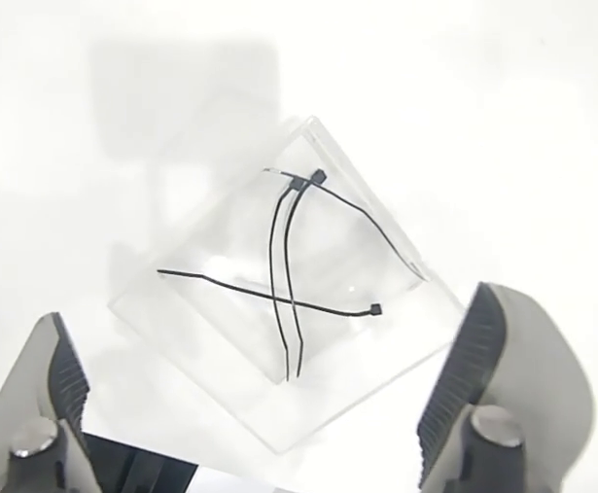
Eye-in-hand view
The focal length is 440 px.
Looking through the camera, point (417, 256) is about 0.19m away.
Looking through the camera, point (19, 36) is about 0.15m away.
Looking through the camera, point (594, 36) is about 0.17m away.
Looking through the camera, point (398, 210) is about 0.19m away.
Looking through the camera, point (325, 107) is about 0.17m away.
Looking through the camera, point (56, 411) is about 0.09m away.
